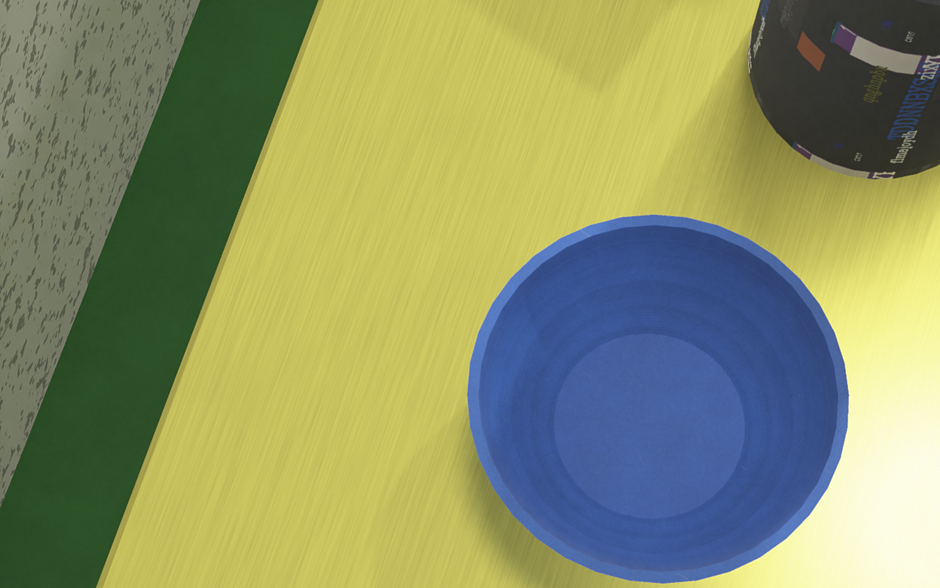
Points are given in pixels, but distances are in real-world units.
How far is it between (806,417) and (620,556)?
0.063 m

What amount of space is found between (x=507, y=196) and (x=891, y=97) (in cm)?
11.7

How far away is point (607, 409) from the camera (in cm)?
72.4

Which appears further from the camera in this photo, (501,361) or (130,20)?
(130,20)

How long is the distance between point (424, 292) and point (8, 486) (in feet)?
2.510

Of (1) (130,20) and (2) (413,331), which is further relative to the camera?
(1) (130,20)

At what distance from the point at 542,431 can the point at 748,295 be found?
0.067 m

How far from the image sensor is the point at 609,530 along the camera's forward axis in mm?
709

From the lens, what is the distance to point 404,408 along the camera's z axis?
2.388 feet

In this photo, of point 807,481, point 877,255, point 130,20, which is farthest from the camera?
point 130,20

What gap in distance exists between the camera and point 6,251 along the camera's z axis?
4.263 feet

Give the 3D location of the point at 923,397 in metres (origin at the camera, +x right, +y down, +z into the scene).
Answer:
(0.125, 0.028, 0.731)

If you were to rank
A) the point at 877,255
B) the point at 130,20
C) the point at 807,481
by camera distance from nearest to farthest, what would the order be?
the point at 807,481
the point at 877,255
the point at 130,20

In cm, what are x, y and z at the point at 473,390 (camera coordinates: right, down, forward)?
(0.1, 2.5, 69.4)

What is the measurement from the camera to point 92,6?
1316 mm

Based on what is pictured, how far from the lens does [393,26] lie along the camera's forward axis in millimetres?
763

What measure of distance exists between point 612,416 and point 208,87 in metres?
0.844

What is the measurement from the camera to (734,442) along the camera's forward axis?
2.369 ft

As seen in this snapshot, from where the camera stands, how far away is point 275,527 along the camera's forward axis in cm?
71.7

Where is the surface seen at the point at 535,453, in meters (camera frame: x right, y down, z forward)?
(0.018, 0.043, 0.715)

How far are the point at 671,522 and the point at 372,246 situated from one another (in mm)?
114

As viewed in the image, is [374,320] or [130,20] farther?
[130,20]

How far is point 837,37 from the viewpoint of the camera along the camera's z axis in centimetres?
67.1
